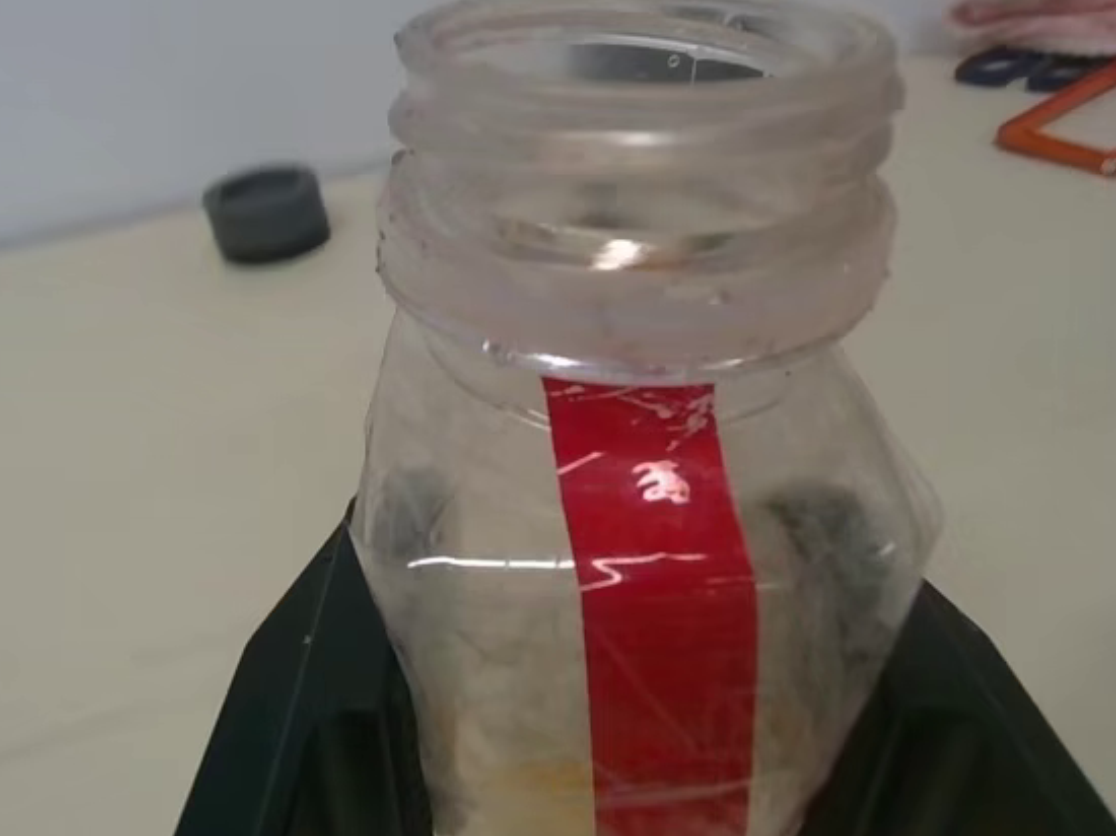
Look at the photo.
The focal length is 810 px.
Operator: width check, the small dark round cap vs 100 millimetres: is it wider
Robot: No.
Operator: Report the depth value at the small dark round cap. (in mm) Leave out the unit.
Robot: 411
